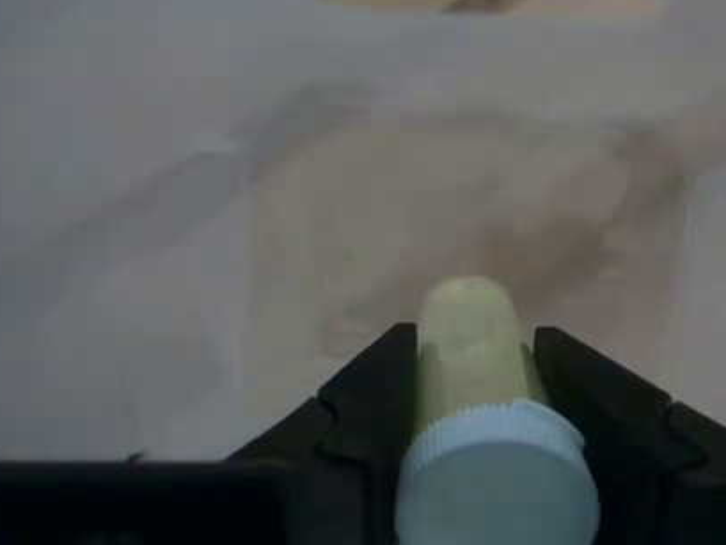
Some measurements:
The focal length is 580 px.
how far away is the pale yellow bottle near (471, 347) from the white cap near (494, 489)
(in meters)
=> It's about 0.029 m.
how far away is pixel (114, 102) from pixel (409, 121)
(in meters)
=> It's about 0.083 m.
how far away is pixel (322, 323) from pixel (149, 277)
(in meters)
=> It's about 0.051 m.
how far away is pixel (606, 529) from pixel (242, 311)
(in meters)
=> It's about 0.120 m.
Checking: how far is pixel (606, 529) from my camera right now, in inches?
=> Its depth is about 2.8 in.
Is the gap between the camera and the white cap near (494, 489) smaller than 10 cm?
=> Yes
